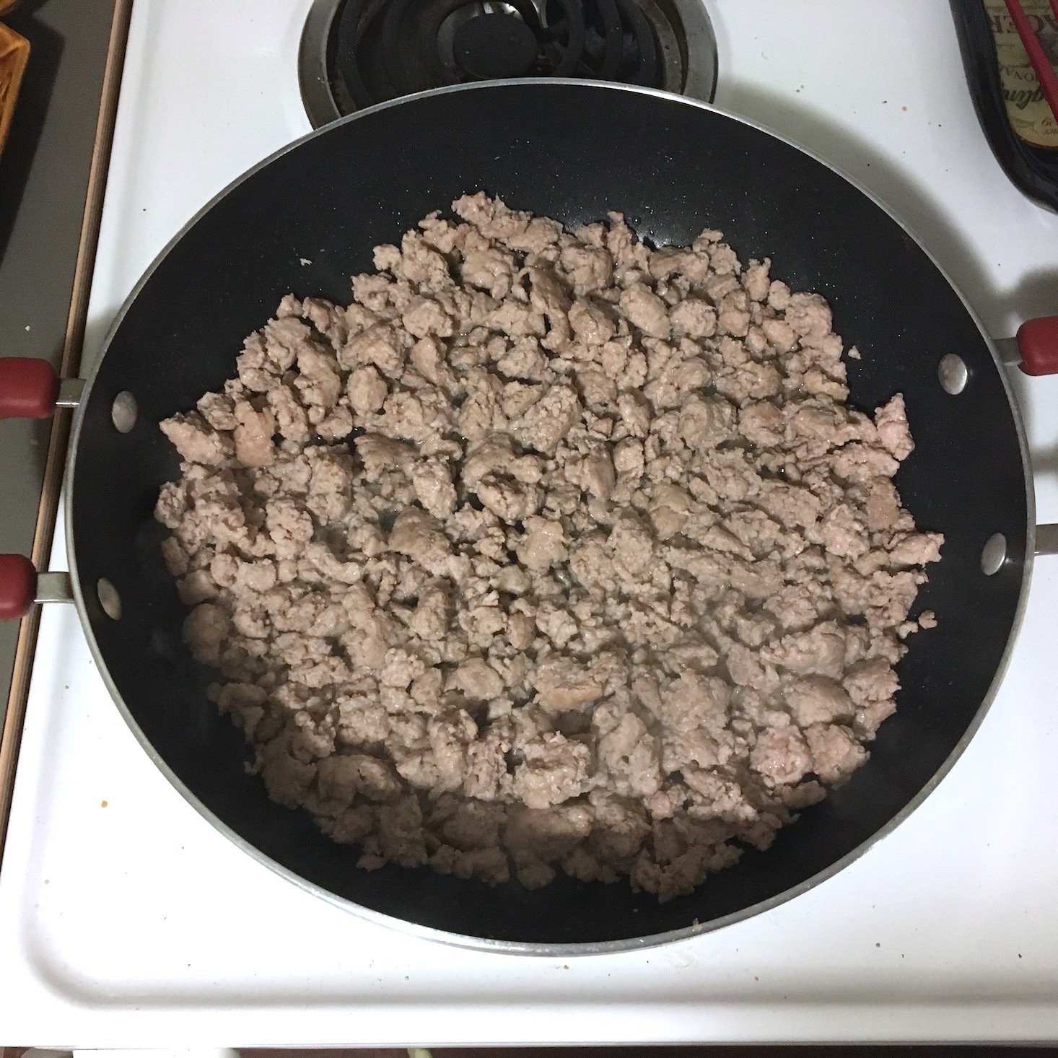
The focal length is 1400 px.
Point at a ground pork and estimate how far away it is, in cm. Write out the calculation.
Location: (547, 553)
Endpoints: (156, 511), (933, 617)
Size in pixels = sqrt((933 - 156)^2 + (617 - 511)^2) = 784 px
Physical size ≈ 32.9 cm
Depth = focal length * physical size / size in pixels = 1400 * 32.9 / 784 = 58.8 cm
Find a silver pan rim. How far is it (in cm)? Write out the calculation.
Location: (515, 944)
Endpoints: (71, 574), (1026, 588)
Size in pixels = sqrt((1026 - 71)^2 + (588 - 574)^2) = 955 px
Physical size ≈ 33.4 cm
Depth = focal length * physical size / size in pixels = 1400 * 33.4 / 955 = 49.0 cm
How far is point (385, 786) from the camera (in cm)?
55.1
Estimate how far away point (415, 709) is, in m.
0.563
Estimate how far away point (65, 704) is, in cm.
55.8
